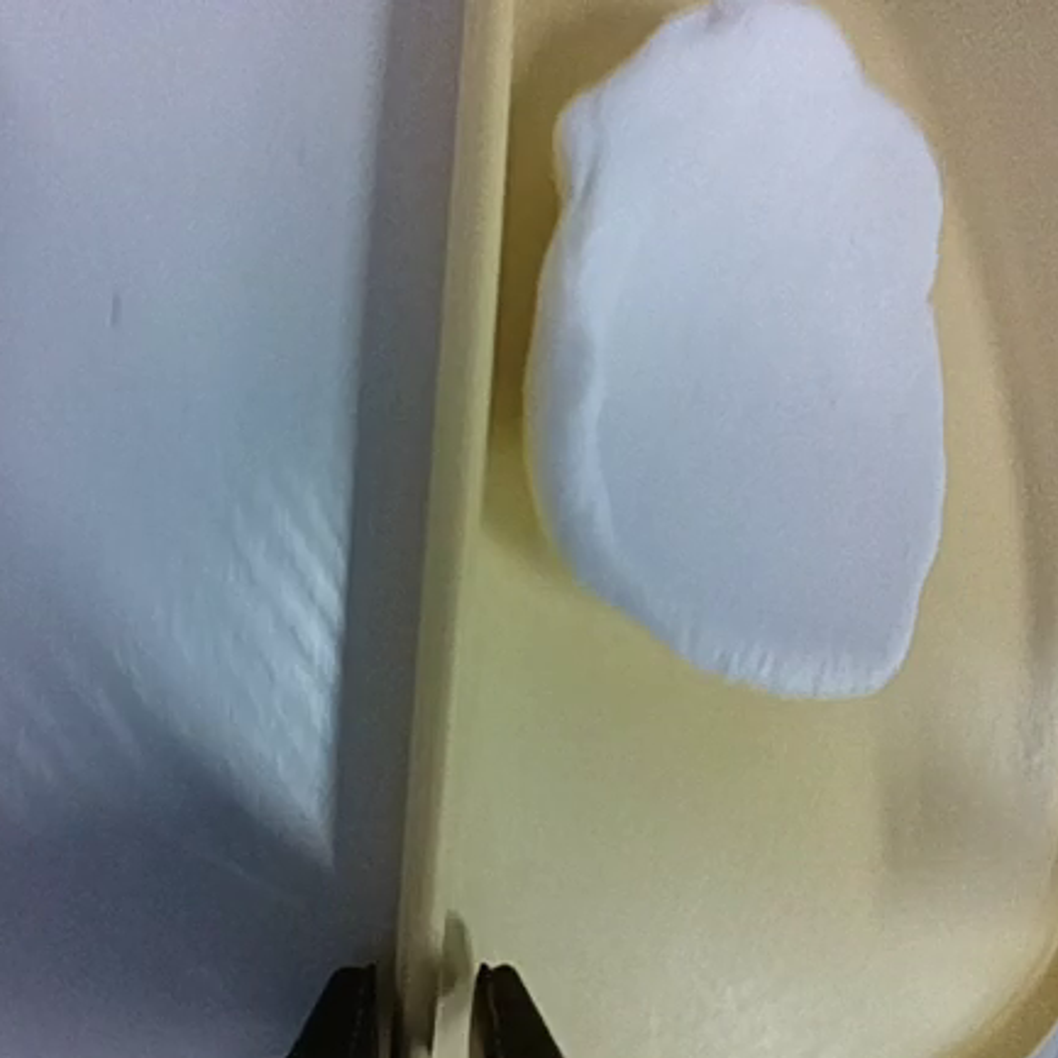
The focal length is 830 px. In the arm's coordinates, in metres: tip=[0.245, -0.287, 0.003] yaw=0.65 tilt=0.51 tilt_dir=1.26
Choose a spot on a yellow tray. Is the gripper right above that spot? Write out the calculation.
Yellow tray: pixel (788, 922)
Where the gripper would land: (435, 990)
Error right in the picture: about 0.071 m
Error up in the picture: about -0.016 m, ignoring height (the point only appears above the landing spot because of the viewpoint)
Picture right, in the arm's axes = (cos(yaw), sin(yaw)) = (cos(0.65), sin(0.65)) = (0.796, 0.605)
Picture up, in the arm's axes = (-sin(yaw), cos(yaw)) = (-0.605, 0.796)
Move = error right * picture right + error up * picture up = 0.071 * (0.796, 0.605) + (-0.016) * (-0.605, 0.796) = (0.066, 0.030) m
New position = tip + move = (0.245, -0.287) + (0.066, 0.030) = (0.311, -0.257) m
Length of the move = sqrt(0.066^2 + 0.030^2) = 0.072 m
Lined up (within 0.02 m)? 0.072 >= 0.02, so no
